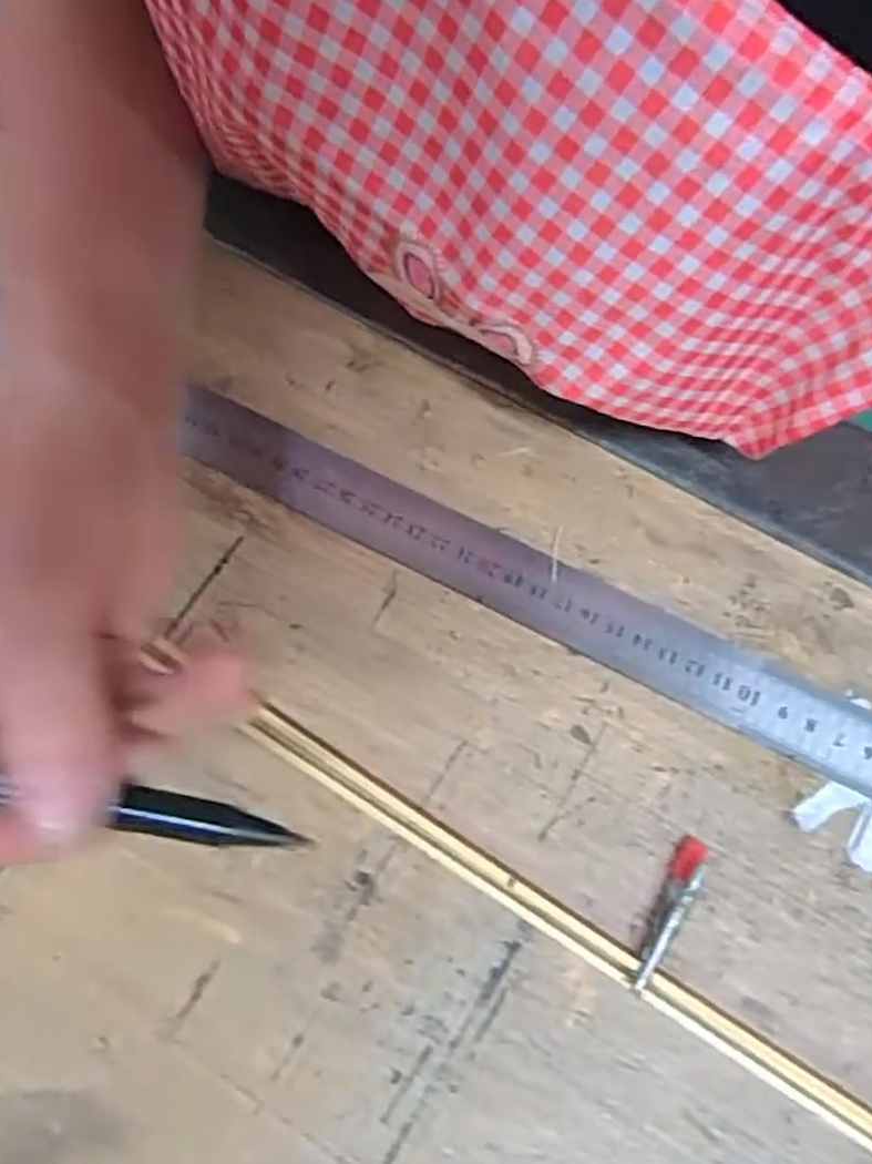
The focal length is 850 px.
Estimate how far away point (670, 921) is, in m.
0.26
